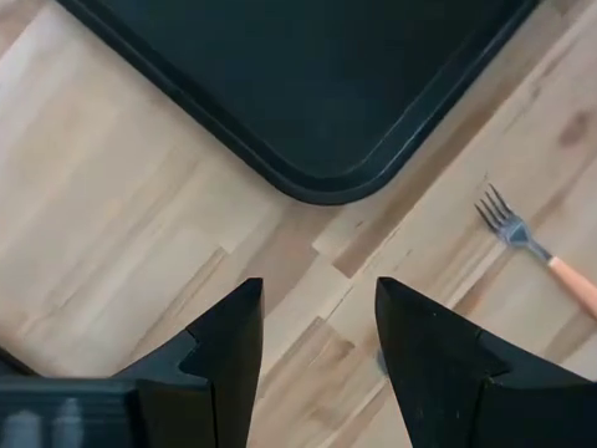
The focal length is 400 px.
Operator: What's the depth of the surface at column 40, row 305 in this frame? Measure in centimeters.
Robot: 31.0
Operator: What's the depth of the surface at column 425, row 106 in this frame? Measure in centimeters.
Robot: 32.3
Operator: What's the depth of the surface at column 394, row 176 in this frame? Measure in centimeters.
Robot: 33.7
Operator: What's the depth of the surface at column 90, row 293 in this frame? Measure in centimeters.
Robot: 31.4
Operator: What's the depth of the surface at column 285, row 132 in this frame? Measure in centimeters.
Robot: 31.7
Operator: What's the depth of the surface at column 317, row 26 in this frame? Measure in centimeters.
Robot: 31.2
